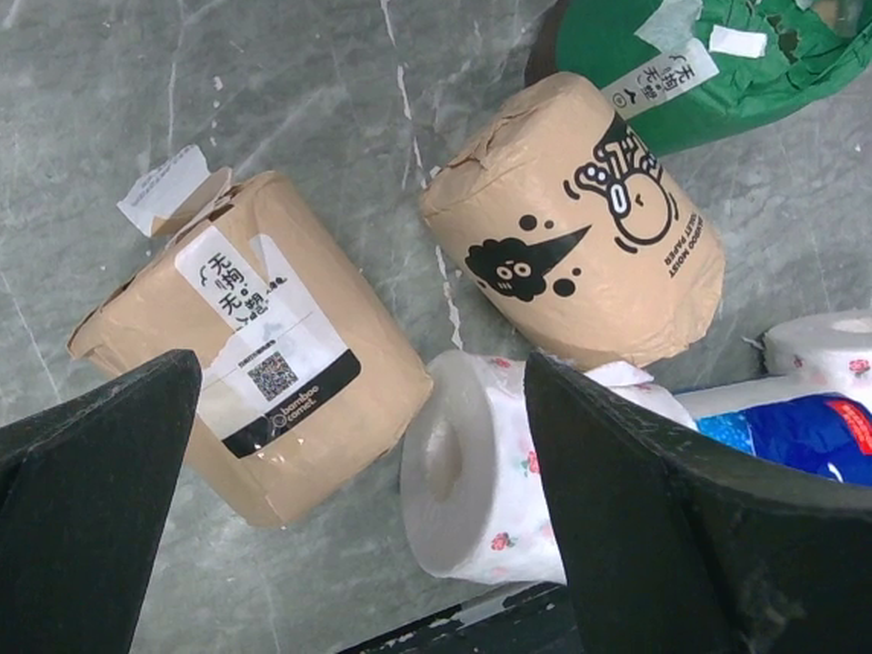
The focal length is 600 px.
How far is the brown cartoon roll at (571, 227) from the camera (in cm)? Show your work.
Physical span ≈ 14.0 cm
Edges: (486, 128), (677, 351)
Apparent span = √((677 - 486)² + (351 - 128)²) = 294 px
Depth = focal length × physical span / apparent span = 600 × 14.0 / 294 = 28.6 cm
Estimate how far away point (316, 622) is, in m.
0.34
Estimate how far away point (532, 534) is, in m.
0.25
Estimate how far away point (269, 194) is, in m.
0.24
